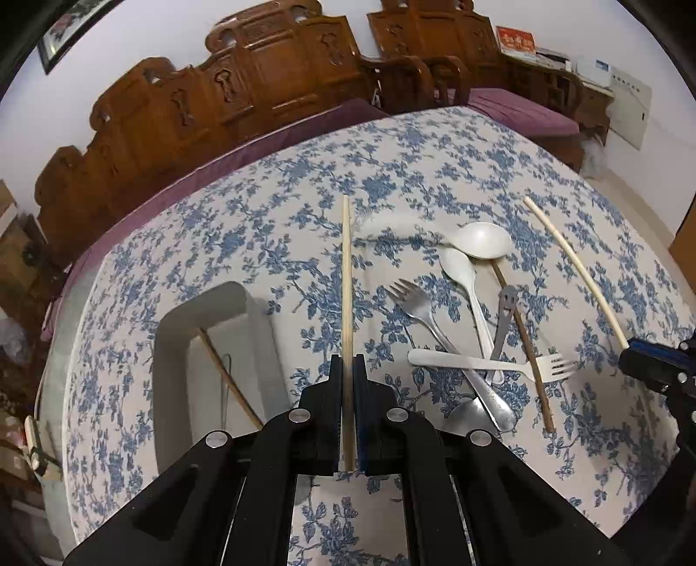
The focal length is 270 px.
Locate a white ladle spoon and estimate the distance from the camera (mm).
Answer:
(481, 240), 260 mm

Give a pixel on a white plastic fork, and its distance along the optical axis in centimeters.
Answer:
(487, 364), 19.5 centimeters

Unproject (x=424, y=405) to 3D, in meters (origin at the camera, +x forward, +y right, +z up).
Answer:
(0.196, 0.061, -0.087)

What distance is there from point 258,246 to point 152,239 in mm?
334

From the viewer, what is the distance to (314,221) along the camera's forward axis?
0.349 metres

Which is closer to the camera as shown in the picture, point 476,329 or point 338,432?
point 338,432

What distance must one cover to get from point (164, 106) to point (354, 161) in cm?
110.2

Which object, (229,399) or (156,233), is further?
(156,233)

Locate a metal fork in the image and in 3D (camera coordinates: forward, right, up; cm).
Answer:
(418,305), at (24.2, 6.6, -0.8)

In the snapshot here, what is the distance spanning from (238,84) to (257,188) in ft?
2.816

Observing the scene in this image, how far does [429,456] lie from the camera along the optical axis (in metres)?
0.061

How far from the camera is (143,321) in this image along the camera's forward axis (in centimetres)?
32.6

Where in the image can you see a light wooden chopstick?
(346,279)

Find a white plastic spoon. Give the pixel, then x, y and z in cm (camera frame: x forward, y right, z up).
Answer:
(461, 279), at (23.5, 10.7, 1.6)

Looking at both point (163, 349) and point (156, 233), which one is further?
point (156, 233)

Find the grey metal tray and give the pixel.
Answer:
(173, 344)

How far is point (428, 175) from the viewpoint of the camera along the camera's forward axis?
360mm

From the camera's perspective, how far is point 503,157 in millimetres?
360

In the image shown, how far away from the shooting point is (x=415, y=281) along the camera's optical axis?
0.862 feet

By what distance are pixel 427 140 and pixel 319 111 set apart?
79.5 cm

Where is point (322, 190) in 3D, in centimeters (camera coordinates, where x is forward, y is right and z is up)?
(38.8, -3.9, 16.2)

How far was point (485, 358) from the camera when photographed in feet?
0.659

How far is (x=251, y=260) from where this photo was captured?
1.097ft
